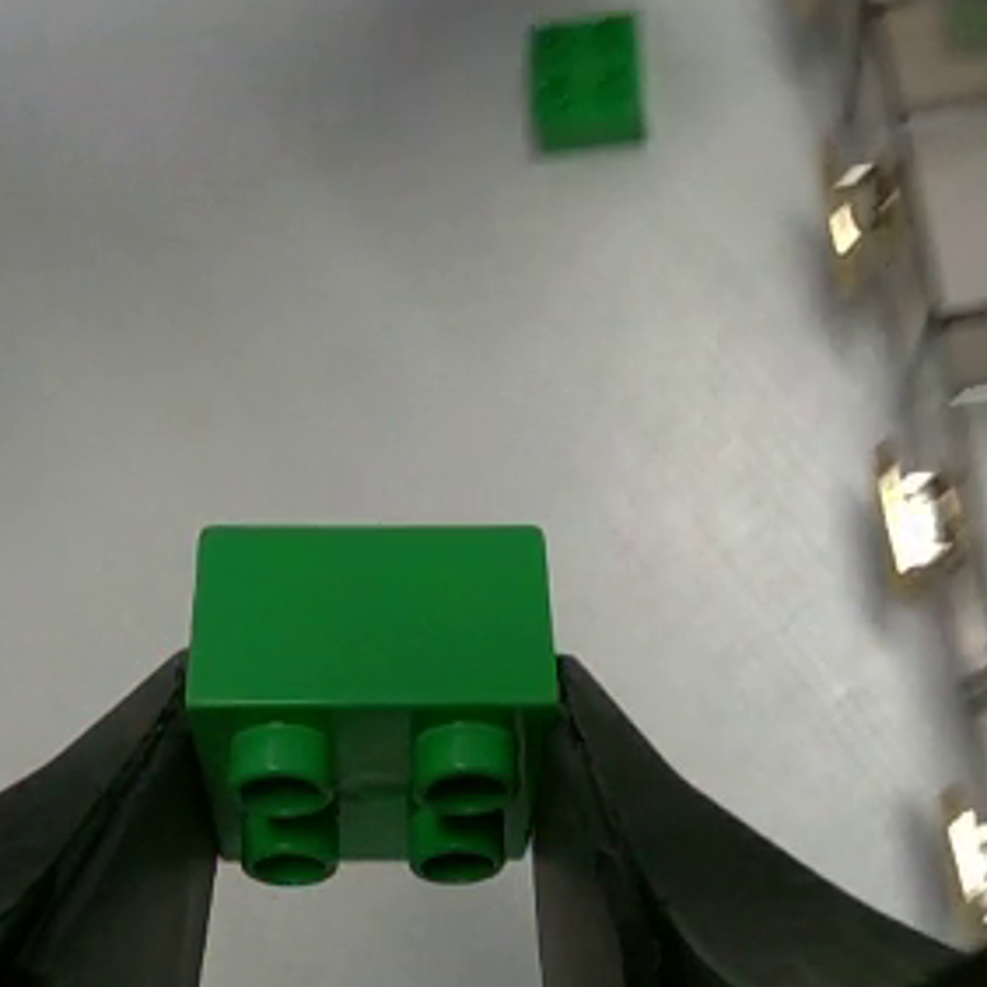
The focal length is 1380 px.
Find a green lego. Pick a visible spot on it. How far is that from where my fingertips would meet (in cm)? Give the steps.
Where the fingertips would meet: at (380, 688), depth ≈ 14.9 cm
Green lego: at (372, 663), depth ≈ 12.2 cm
Forward = object depth − fingertip depth = 12.2 − 14.9 = -2.7 cm
Right of the fingertips ≈ 0.0 cm
Down from the fingertips ≈ -0.5 cm
Distance = √(forward² + right² + down²) = √((-2.7)² + 0.0² + (-0.5)²) = 2.7 cm
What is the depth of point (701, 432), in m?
0.370
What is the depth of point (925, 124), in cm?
37.4
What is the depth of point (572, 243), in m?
0.389
